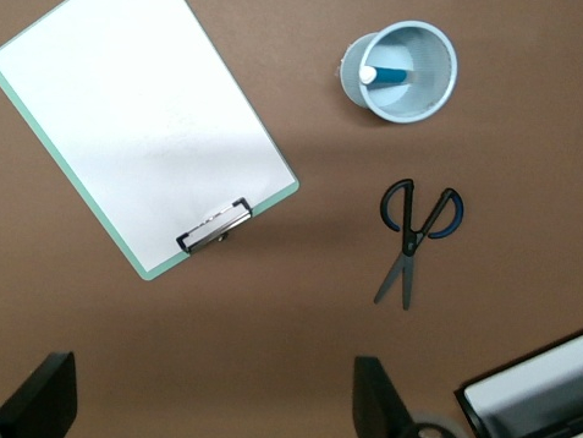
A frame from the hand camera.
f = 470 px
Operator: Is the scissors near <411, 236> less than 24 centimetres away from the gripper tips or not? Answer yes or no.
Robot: no
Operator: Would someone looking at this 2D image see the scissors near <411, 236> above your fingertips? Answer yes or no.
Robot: yes
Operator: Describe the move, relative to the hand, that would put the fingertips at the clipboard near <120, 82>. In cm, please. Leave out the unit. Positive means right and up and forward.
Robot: -12.8, 14.1, 37.6
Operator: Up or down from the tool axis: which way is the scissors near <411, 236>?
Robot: down
